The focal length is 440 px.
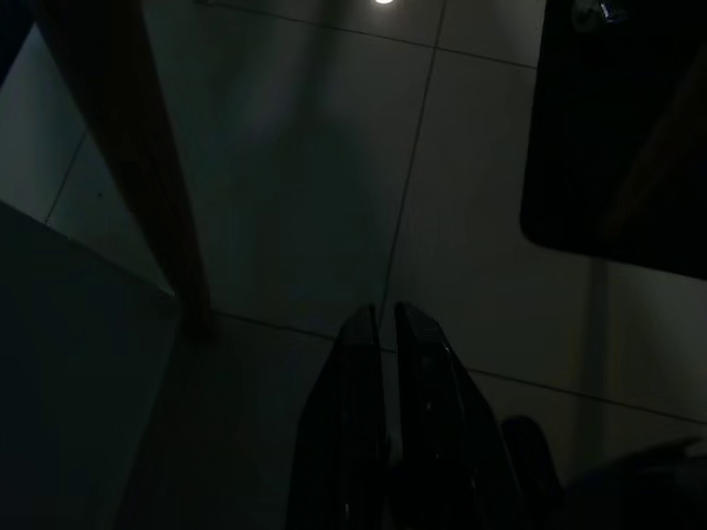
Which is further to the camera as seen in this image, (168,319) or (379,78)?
(379,78)

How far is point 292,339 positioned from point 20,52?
78.9cm

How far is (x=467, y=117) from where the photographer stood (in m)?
0.833

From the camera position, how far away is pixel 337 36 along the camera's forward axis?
887 millimetres

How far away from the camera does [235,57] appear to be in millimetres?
873

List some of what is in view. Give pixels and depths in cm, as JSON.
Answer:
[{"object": "table leg", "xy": [132, 166], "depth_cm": 31.2}]

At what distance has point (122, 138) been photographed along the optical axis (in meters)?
0.288

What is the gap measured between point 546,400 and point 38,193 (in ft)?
3.062

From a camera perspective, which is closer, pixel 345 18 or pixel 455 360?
pixel 455 360

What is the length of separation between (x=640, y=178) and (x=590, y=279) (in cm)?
19.9

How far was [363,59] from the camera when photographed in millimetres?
872

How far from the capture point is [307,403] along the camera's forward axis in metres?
0.081

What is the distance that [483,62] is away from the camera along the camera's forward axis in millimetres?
868

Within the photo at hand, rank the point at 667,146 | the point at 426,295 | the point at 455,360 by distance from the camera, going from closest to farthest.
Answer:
the point at 455,360, the point at 667,146, the point at 426,295

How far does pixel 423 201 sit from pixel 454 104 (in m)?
0.215

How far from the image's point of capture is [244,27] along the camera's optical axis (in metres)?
0.894

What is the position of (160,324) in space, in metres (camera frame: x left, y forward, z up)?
(0.259, 0.593, -0.074)

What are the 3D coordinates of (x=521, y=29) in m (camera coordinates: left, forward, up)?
(-0.342, 0.888, 0.487)
